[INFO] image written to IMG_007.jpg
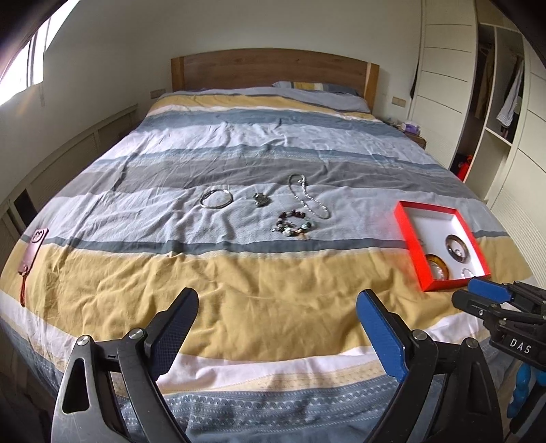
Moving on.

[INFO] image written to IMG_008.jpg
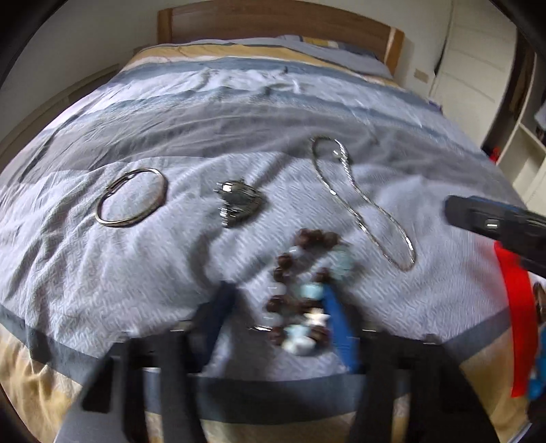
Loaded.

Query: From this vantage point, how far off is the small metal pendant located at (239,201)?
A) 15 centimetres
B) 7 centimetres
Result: A) 15 centimetres
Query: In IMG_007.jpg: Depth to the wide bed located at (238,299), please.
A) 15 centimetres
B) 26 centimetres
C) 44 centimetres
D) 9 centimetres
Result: B) 26 centimetres
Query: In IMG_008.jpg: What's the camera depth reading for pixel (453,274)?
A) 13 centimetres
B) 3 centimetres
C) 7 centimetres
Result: A) 13 centimetres
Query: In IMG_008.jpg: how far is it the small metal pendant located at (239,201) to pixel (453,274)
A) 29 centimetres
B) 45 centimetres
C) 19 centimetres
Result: C) 19 centimetres
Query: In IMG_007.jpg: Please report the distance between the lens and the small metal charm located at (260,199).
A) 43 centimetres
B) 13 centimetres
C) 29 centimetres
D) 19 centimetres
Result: A) 43 centimetres
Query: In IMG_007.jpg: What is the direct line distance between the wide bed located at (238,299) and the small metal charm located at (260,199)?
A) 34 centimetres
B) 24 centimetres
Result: B) 24 centimetres
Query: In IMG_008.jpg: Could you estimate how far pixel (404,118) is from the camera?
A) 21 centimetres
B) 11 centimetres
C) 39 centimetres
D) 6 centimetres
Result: C) 39 centimetres
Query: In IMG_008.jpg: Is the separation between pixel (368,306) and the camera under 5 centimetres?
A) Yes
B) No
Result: B) No
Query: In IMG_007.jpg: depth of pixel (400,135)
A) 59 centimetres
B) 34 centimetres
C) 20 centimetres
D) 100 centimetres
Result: D) 100 centimetres
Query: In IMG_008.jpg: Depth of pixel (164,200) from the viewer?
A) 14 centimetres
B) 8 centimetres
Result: A) 14 centimetres
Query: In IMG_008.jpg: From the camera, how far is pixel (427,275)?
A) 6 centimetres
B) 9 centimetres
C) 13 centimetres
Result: C) 13 centimetres
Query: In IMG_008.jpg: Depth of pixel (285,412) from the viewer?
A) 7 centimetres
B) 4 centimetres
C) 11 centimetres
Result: A) 7 centimetres
